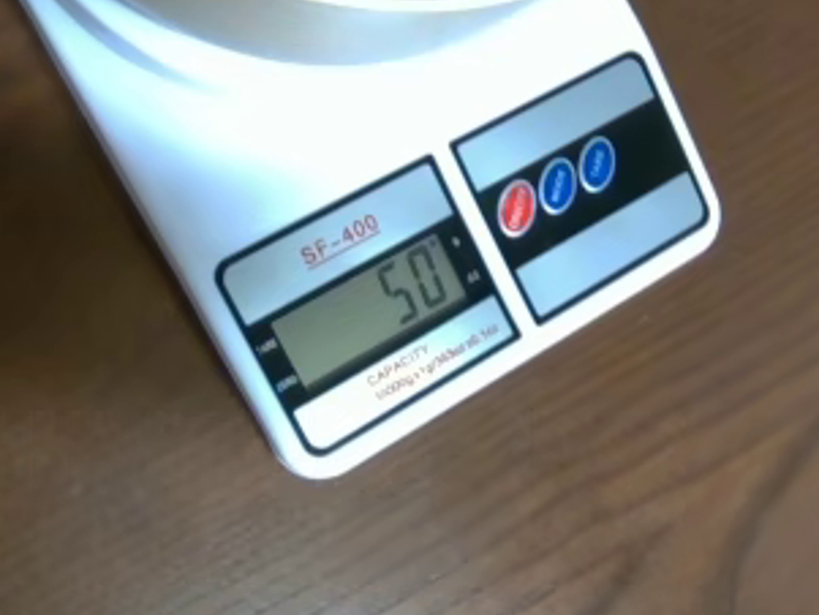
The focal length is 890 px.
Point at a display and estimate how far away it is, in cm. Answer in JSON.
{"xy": [406, 292], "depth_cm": 23.1}
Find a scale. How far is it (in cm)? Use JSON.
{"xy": [412, 210], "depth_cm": 23.2}
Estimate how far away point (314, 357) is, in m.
0.223
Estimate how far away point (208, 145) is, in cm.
21.7
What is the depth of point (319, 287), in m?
0.224
